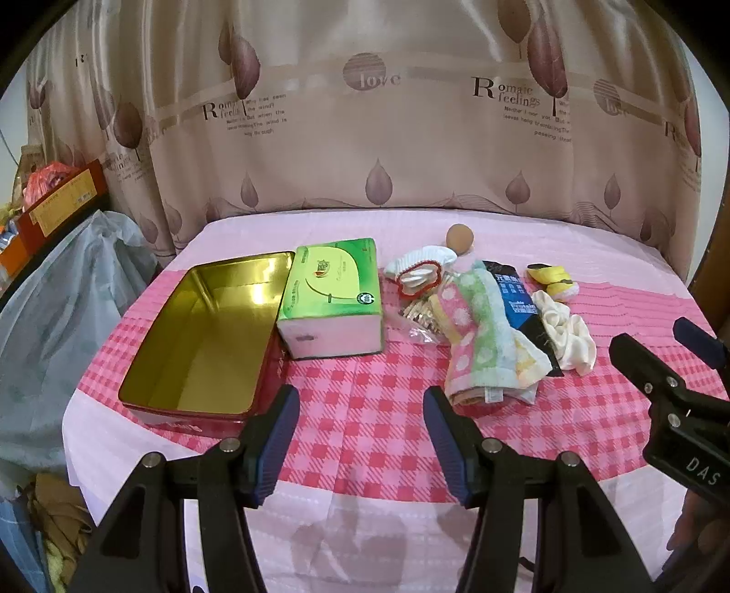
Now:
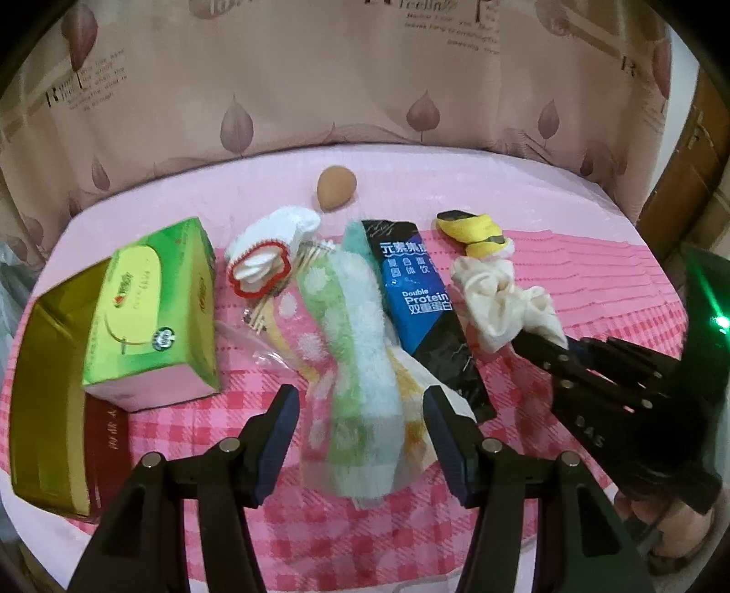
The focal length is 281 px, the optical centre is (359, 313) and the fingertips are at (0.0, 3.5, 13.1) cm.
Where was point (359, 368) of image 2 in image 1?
[494, 321]
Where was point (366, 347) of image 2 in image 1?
[497, 312]
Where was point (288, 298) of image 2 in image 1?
[448, 289]
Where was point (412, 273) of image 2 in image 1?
[514, 292]
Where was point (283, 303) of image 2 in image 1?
[444, 292]
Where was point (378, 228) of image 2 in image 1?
[492, 266]
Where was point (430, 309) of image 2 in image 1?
[525, 311]
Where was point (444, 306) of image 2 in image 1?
[533, 311]
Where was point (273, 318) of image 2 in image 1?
[437, 301]
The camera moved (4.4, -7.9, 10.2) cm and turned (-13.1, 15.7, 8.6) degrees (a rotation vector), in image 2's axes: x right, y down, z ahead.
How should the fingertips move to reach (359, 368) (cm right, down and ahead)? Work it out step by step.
Same point in image 1: (494, 321)
Lens distortion: small
With the camera's turn undone = (494, 321) rotated by (13.1, -15.7, -8.6) degrees = (406, 244)
Shift in y = 244 − 368 = -124 px
Pixels from centre = 244 − 313 = -69 px
Depth = (focal length × move down − pixels from centre × move ahead) / shift = (281 × (-7.9) − (-69) × 10.2) / (-124) = (-2219.9 − (-703.8)) / (-124) = -1516.1 / (-124) = 12.2 cm
Right of the camera = (x − centre x) × depth / focal length = (359 − 359) × 12.2 / 281 = 0.0 cm
Down from the camera = (y − centre y) × depth / focal length = (368 − 313) × 12.2 / 281 = 2.4 cm
Offset = (right, down, depth) − fingertips = (0.0, 2.4, 12.2) − (0.0, 3.5, 13.1) = (0.0, -1.1, -0.9) cm
Between the fingers? maybe
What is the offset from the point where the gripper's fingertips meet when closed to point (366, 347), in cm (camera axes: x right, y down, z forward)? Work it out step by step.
Same point in image 1: (497, 312)
Lens distortion: small
With the camera's turn undone = (497, 312) rotated by (13.1, -15.7, -8.6) degrees = (408, 235)
Shift in y = 235 − 347 = -112 px
Pixels from centre = 235 − 313 = -78 px
Depth = (focal length × move down − pixels from centre × move ahead) / shift = (281 × (-7.9) − (-78) × 10.2) / (-112) = (-2219.9 − (-795.6)) / (-112) = -1424.3 / (-112) = 12.7 cm
Right of the camera = (x − centre x) × depth / focal length = (366 − 359) × 12.7 / 281 = 0.3 cm
Down from the camera = (y − centre y) × depth / focal length = (347 − 313) × 12.7 / 281 = 1.5 cm
Offset = (right, down, depth) − fingertips = (0.3, 1.5, 12.7) − (0.0, 3.5, 13.1) = (0.3, -2.0, -0.4) cm
Between the fingers? no
